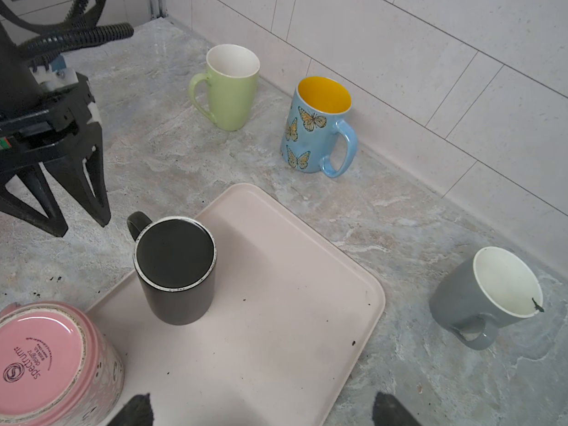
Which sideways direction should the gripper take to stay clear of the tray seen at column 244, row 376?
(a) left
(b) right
b
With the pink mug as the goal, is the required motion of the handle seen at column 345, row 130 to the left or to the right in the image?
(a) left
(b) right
a
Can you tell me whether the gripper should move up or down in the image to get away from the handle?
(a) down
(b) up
a
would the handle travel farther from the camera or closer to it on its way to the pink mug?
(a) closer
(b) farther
a
